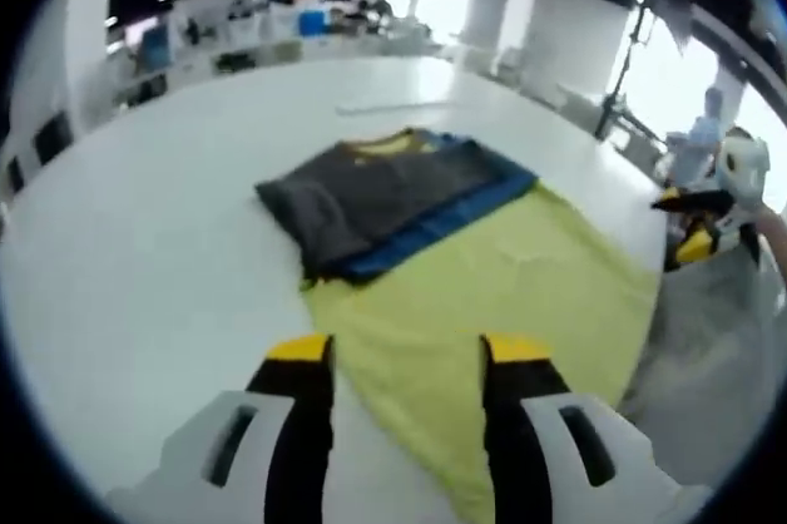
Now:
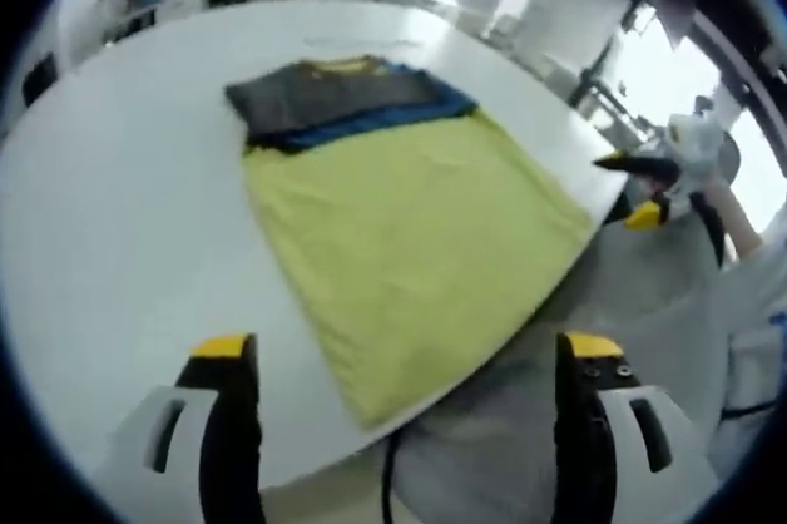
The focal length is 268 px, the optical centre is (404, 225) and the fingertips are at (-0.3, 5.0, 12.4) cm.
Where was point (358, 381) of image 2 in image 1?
[484, 514]
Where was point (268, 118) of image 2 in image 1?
[326, 237]
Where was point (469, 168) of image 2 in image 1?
[547, 260]
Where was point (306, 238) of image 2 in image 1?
[407, 394]
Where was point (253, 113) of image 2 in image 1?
[305, 230]
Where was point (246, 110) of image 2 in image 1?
[293, 225]
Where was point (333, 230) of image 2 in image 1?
[432, 375]
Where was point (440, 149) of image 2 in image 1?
[516, 243]
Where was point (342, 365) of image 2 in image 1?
[470, 507]
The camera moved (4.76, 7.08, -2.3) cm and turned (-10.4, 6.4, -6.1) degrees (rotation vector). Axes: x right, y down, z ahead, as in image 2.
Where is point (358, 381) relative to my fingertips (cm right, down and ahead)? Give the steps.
In image 1: (484, 514)
Lens distortion: too large to triangulate
Depth by eye ≈ 14.2 cm
Right of the camera ≈ -2.8 cm
Down from the camera ≈ 9.6 cm
Offset = (right, down, depth) - fingertips = (-2.8, 9.6, 14.2) - (-0.3, 5.0, 12.4) = (-2.5, 4.6, 1.8) cm
Would closing now pinch that exact spot? no
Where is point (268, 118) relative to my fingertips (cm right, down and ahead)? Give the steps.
In image 1: (326, 237)
Lens distortion: too large to triangulate
Depth by eye ≈ 23.2 cm
Right of the camera ≈ -13.9 cm
Down from the camera ≈ -10.9 cm
Offset = (right, down, depth) - fingertips = (-13.9, -10.9, 23.2) - (-0.3, 5.0, 12.4) = (-13.6, -15.9, 10.8) cm
Would closing now pinch that exact spot? no
